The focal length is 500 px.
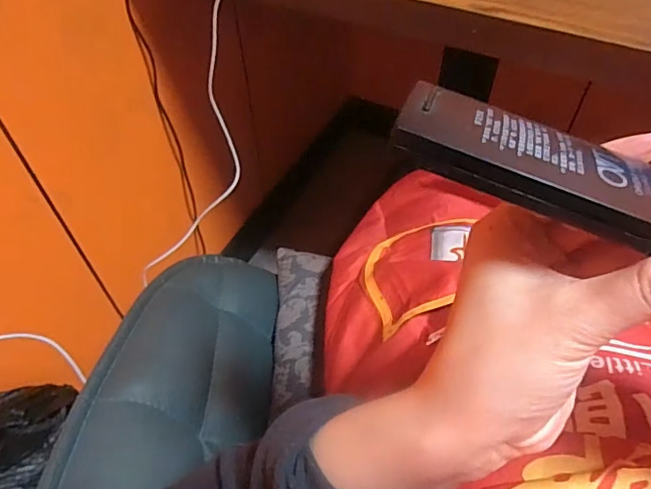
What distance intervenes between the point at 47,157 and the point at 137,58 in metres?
0.175

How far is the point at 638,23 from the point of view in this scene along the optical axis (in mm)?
417

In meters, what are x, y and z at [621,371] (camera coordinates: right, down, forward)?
(0.168, 0.072, 0.276)

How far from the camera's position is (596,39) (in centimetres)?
40.3

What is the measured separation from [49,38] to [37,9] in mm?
34

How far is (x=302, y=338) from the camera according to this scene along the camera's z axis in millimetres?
501

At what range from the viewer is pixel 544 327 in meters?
0.160

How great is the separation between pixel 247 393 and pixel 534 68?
1.305ft

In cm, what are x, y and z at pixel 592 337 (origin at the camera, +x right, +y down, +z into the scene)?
(8.5, 3.0, 15.6)

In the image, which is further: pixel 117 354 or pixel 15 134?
pixel 15 134

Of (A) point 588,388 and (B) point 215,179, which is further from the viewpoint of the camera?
(B) point 215,179

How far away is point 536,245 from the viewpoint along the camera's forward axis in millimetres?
186

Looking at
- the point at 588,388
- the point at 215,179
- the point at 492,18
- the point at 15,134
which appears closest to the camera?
the point at 588,388

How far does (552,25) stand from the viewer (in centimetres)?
41.8

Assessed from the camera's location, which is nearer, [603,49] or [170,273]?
[603,49]

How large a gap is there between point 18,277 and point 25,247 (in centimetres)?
3.7

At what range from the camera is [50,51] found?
0.562 m

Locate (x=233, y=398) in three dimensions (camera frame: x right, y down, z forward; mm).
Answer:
(-79, 135, 445)

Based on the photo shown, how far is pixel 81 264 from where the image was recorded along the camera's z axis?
70.1 cm

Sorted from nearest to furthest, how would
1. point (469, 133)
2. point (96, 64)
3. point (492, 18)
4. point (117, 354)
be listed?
point (469, 133), point (117, 354), point (492, 18), point (96, 64)

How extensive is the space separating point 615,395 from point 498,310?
5.50 inches

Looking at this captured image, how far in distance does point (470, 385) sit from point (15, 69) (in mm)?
575

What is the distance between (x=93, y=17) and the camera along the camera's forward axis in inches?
23.15
